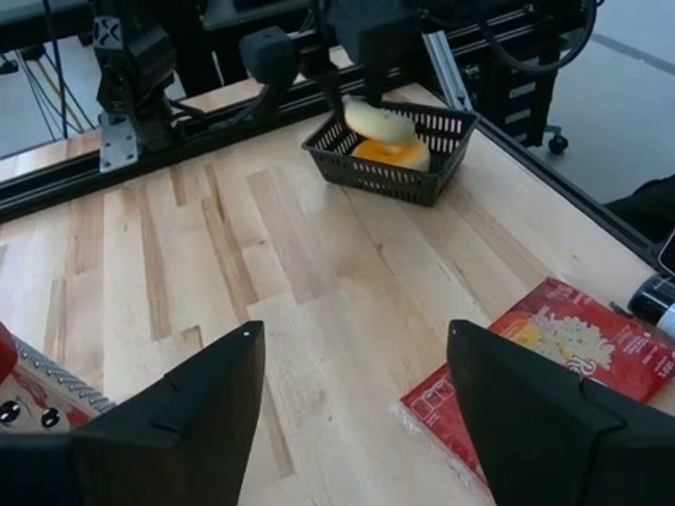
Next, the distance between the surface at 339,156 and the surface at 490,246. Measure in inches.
6.6

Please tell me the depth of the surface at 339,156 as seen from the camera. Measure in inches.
18.1

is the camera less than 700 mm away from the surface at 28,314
yes

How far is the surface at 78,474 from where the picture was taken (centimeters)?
3.5

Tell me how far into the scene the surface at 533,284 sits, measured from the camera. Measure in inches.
14.9

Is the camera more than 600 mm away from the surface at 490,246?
no

